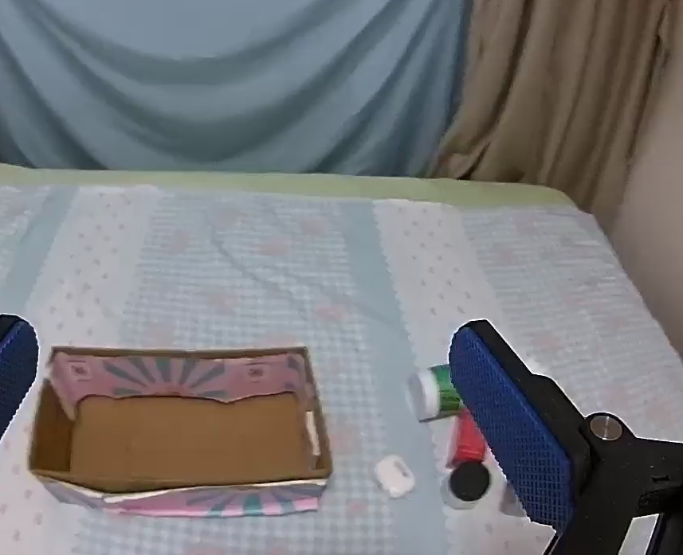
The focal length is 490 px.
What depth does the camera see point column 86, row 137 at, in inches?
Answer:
43.4
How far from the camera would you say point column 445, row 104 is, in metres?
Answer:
1.140
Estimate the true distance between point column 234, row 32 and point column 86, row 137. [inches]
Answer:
19.2
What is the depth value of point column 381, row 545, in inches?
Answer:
19.7
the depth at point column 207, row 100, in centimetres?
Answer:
107.4
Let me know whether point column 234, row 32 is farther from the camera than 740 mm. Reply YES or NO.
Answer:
YES.
